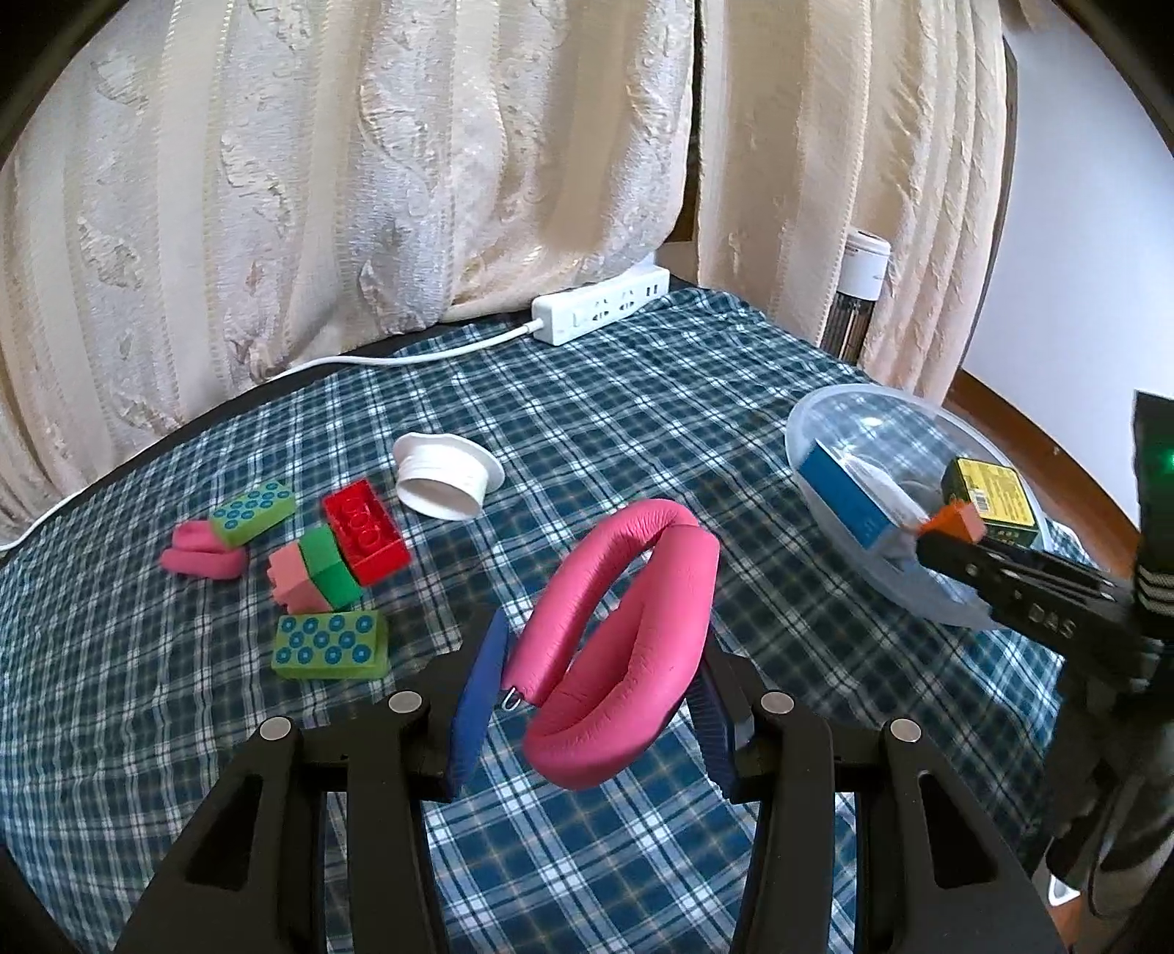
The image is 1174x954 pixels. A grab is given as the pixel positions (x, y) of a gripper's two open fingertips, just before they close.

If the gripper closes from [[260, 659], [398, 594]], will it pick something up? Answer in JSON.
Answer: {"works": true}

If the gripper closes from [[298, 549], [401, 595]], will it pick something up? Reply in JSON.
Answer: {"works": true}

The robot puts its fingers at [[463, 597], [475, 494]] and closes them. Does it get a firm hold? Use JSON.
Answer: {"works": false, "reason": "finger_hits_object"}

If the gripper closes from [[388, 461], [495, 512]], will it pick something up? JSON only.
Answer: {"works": true}

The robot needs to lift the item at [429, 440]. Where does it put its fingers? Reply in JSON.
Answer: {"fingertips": [[380, 487], [519, 471]]}

